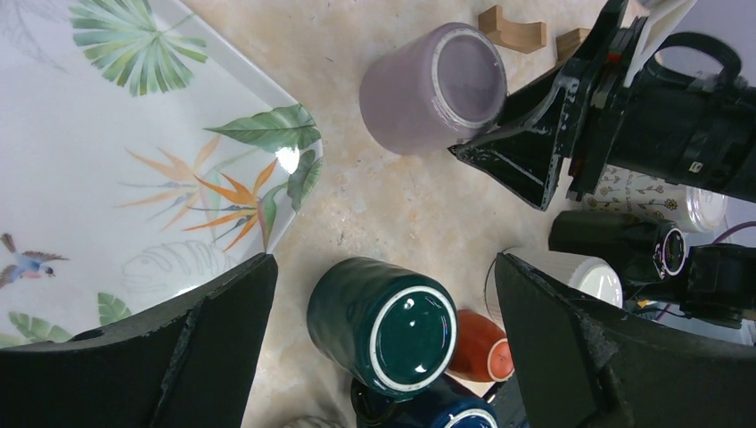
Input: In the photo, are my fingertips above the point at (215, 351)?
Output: Yes.
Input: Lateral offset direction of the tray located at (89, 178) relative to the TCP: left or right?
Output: Left.
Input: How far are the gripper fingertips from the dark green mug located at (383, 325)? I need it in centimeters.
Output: About 10.5 cm.
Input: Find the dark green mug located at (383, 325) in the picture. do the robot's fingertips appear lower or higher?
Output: Higher.
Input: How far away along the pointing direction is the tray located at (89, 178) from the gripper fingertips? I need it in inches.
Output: About 3.2 in.
